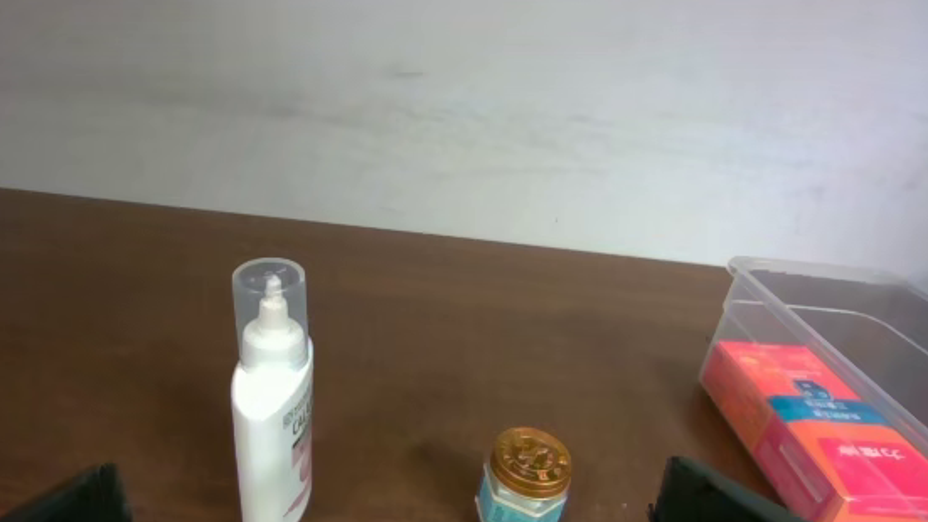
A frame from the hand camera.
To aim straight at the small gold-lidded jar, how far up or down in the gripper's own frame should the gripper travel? Down: 5.2 inches.
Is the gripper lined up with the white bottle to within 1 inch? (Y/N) N.
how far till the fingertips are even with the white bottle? ~4.7 inches.
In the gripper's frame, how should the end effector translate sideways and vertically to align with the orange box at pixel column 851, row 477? Right: 9.4 inches, then down: 5.4 inches.
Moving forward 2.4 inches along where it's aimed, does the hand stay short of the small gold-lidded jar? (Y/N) Y.
